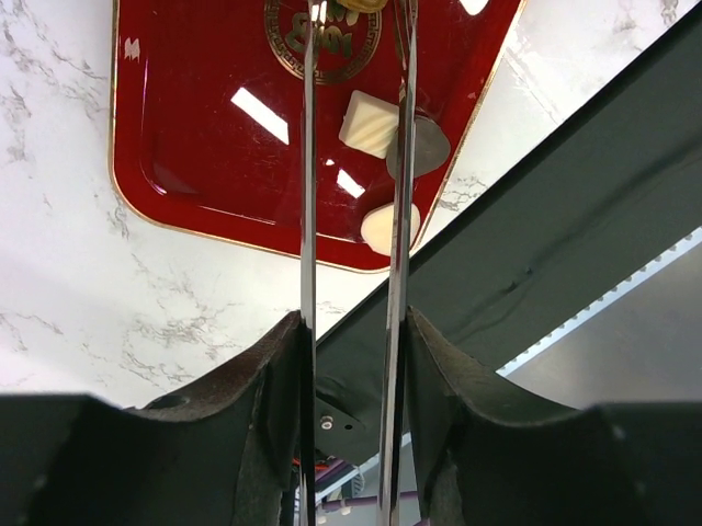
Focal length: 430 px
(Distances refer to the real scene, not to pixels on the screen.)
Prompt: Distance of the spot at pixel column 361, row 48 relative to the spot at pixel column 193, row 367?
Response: About 24.4 cm apart.

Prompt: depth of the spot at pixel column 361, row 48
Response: About 20.8 cm from the camera.

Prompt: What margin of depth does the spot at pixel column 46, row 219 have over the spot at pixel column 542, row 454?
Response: 20.3 cm, approximately.

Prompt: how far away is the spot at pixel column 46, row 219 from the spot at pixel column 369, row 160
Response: I get 19.0 cm.

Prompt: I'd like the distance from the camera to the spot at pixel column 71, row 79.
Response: About 21.0 cm from the camera.

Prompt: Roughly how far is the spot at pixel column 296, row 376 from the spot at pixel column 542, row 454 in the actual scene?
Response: I'd say 8.2 cm.

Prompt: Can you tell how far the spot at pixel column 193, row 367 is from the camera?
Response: I'd estimate 31.6 cm.

